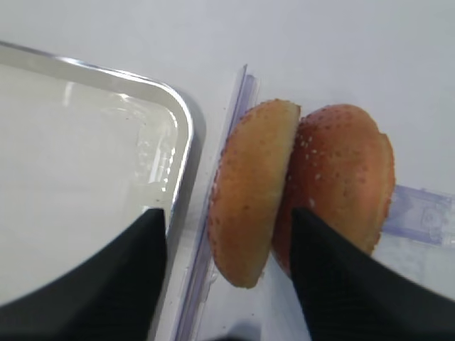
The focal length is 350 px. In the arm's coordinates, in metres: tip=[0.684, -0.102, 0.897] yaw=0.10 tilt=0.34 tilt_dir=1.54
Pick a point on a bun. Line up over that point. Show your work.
Bun: at (247, 191)
Where the gripper would land: (227, 226)
Offset right in the image ≈ 0.006 m
Offset up in the image ≈ 0.013 m
Image right, in the arm's axes = (cos(yaw), sin(yaw)) = (cos(0.10), sin(0.10)) = (0.995, 0.100)
Image up, in the arm's axes = (-sin(yaw), cos(yaw)) = (-0.100, 0.995)
Move = offset right × image right + offset up × image up = 0.006 × (0.995, 0.100) + 0.013 × (-0.100, 0.995) = (0.005, 0.014) m
Target = tip + move = (0.684, -0.102) + (0.005, 0.014) = (0.689, -0.088) m
Length of the move = √(0.005² + 0.014²) = 0.015 m
Lined up before moving (within 0.02 m)? 0.015 < 0.02, so yes
